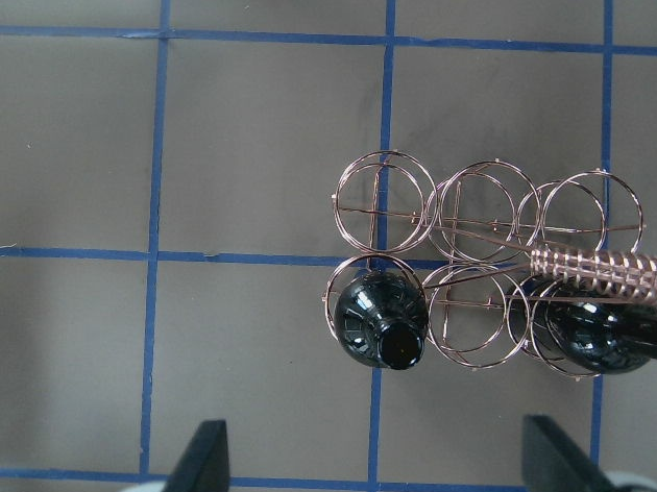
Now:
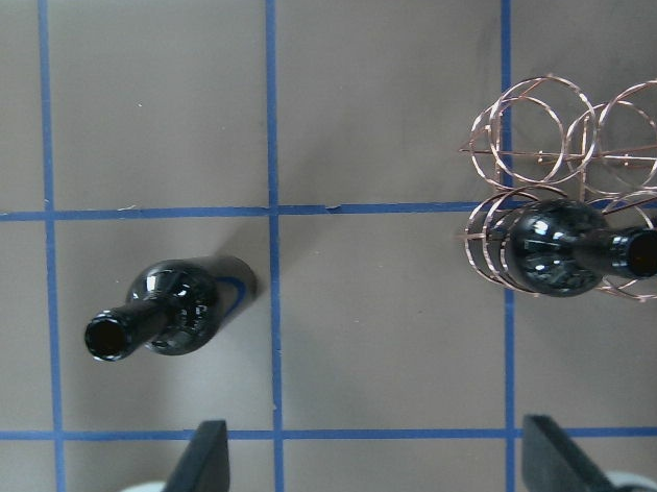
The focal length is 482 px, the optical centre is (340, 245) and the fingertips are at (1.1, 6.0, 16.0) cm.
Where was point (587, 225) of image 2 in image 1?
[398, 303]
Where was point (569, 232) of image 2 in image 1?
[379, 309]
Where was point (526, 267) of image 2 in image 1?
[346, 339]
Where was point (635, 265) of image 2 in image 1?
[393, 355]
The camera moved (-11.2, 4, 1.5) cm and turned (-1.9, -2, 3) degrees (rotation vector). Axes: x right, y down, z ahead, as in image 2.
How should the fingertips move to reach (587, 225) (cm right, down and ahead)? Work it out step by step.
In image 1: (398, 303)
Lens distortion: small
Without the rotation = (398, 303) rotated by (1.9, 2, -3) degrees = (417, 284)
Shift in x = 417 − 587 = -170 px
Pixels from centre = 417 − 340 = 77 px
Depth = (focal length × move right − pixels from centre × move ahead) / shift = (482 × (-11.2) − 77 × 1.5) / (-170) = (-5398.4 − 115.5) / (-170) = -5513.9 / (-170) = 32.4 cm
Right of the camera = (x − centre x) × depth / focal length = (587 − 340) × 32.4 / 482 = 16.6 cm
Down from the camera = (y − centre y) × depth / focal length = (225 − 245) × 32.4 / 482 = -1.3 cm
From the fingertips = (right, down, depth) − fingertips = (16.6, -1.3, 32.4) − (1.1, 6.0, 16.0) = (15.5, -7.3, 16.4) cm
Would closing now pinch that exact spot? no
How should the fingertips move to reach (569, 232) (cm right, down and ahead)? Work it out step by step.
In image 1: (379, 309)
Lens distortion: small
Without the rotation = (379, 309) rotated by (1.9, 2, -3) degrees = (399, 290)
Shift in x = 399 − 569 = -170 px
Pixels from centre = 399 − 340 = 59 px
Depth = (focal length × move right − pixels from centre × move ahead) / shift = (482 × (-11.2) − 59 × 1.5) / (-170) = (-5398.4 − 88.5) / (-170) = -5486.9 / (-170) = 32.3 cm
Right of the camera = (x − centre x) × depth / focal length = (569 − 340) × 32.3 / 482 = 15.3 cm
Down from the camera = (y − centre y) × depth / focal length = (232 − 245) × 32.3 / 482 = -0.9 cm
From the fingertips = (right, down, depth) − fingertips = (15.3, -0.9, 32.3) − (1.1, 6.0, 16.0) = (14.2, -6.9, 16.3) cm
Would closing now pinch that exact spot? no
